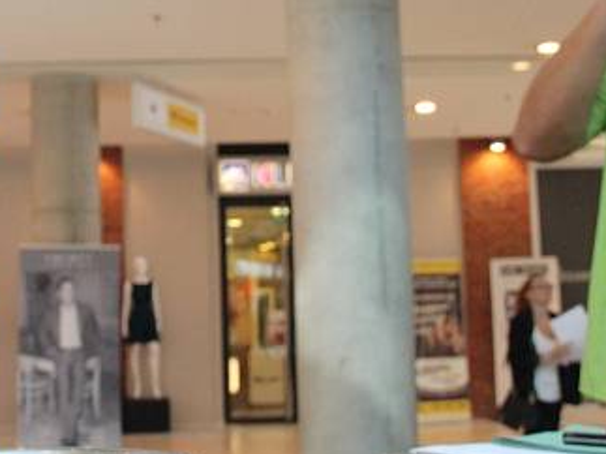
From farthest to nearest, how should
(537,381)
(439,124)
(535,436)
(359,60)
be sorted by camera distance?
(439,124), (537,381), (359,60), (535,436)

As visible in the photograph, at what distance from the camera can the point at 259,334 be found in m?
13.9

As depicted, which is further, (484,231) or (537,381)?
(484,231)

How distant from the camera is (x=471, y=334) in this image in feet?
47.8

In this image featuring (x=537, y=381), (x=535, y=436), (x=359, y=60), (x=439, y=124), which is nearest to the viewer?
(x=535, y=436)

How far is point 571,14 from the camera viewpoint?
8.61 metres

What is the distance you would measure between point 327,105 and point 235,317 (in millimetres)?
8230

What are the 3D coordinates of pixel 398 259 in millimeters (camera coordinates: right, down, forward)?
(448, 155, 5863)

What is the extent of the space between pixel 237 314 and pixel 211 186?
151 cm

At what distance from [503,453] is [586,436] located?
0.32 feet

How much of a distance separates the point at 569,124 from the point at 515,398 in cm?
773

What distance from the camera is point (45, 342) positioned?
742 centimetres

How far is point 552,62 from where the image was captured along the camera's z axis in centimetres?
206

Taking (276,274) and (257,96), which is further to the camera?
(276,274)

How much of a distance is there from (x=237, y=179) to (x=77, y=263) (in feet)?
21.6

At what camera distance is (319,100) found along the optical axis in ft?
19.2

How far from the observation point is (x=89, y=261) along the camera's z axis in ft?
25.0

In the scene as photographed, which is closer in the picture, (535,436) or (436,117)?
(535,436)

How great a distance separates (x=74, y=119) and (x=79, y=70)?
41 centimetres

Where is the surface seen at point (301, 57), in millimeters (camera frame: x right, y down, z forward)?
(-11, -831, 5901)

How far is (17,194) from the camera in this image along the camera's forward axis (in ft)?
45.0

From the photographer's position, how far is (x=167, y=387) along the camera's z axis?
13.5 m

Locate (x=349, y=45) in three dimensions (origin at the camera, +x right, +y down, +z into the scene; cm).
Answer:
(22, -87, 581)
